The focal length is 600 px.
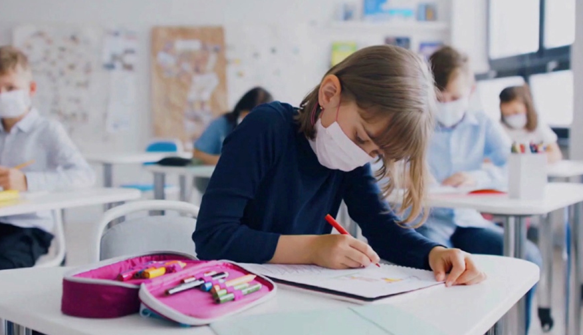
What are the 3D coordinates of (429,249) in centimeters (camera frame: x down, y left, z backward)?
(15, -25, -108)

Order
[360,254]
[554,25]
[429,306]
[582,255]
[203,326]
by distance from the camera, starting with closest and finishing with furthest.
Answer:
[203,326], [429,306], [360,254], [582,255], [554,25]

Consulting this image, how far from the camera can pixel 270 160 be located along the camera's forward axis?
44.2 inches

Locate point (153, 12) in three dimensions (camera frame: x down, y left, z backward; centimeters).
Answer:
(-133, 120, -524)

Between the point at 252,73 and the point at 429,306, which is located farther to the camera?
the point at 252,73

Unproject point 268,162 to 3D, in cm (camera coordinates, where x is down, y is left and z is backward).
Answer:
(-1, 4, -112)

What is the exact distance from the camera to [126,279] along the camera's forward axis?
2.44 ft

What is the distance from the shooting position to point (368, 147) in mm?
1058

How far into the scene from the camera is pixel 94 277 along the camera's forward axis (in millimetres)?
750

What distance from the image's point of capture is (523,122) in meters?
3.16

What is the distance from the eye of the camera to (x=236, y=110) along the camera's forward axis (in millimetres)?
3619

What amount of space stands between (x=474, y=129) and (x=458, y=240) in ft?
1.66

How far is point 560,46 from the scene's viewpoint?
4.03 m

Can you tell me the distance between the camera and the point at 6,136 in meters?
2.24

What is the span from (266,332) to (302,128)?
21.5 inches

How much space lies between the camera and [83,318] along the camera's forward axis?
2.32ft

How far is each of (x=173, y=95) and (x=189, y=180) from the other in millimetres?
1667

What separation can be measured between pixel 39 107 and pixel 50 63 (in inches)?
15.1

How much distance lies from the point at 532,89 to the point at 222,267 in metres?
4.06

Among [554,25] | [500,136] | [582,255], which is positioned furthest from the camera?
[554,25]

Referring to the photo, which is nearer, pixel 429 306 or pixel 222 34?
pixel 429 306

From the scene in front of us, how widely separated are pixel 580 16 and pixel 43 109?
4160 mm

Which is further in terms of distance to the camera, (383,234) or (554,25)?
(554,25)
